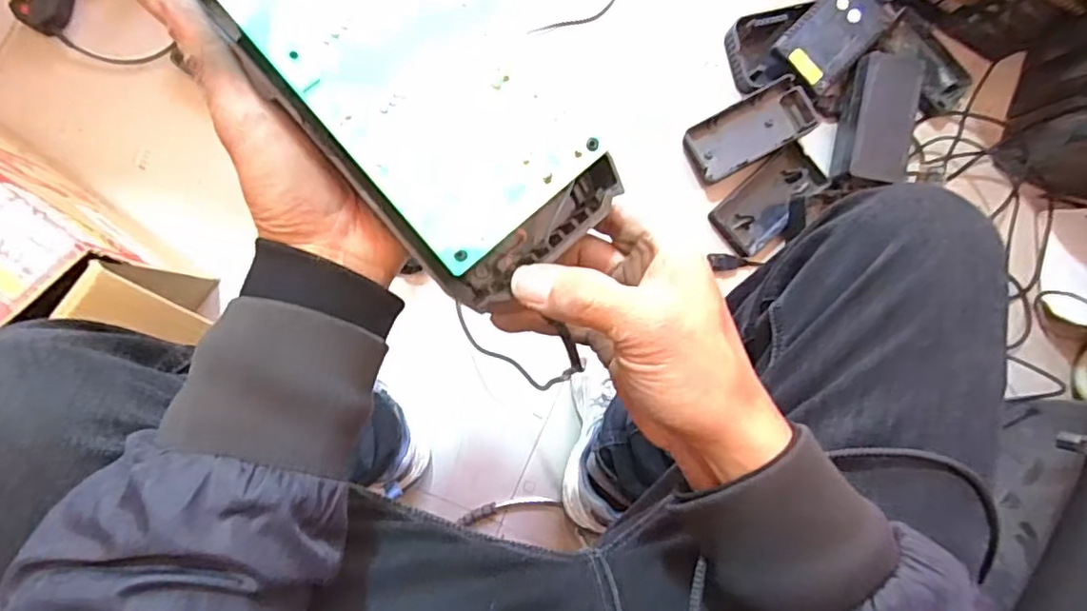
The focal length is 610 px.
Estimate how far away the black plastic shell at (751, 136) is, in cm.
83.7
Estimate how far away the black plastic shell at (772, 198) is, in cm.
84.5
